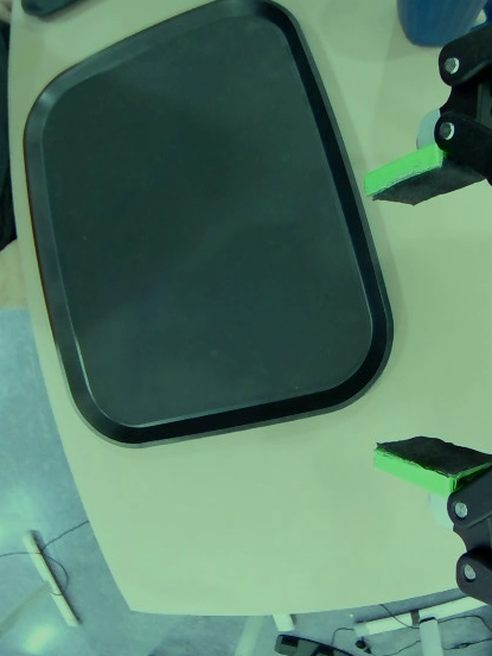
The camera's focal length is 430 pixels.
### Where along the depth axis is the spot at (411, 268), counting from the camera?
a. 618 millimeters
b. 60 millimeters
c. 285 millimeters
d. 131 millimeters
c

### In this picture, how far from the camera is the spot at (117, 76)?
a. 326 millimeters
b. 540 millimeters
a

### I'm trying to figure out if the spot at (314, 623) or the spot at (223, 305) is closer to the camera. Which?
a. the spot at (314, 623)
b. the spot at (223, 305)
b

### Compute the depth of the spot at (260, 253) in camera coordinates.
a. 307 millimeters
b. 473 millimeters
a

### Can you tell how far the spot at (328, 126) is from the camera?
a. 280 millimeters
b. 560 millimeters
a

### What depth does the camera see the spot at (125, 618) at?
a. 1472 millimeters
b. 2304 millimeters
a

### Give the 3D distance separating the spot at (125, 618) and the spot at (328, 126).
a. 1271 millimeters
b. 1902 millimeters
b

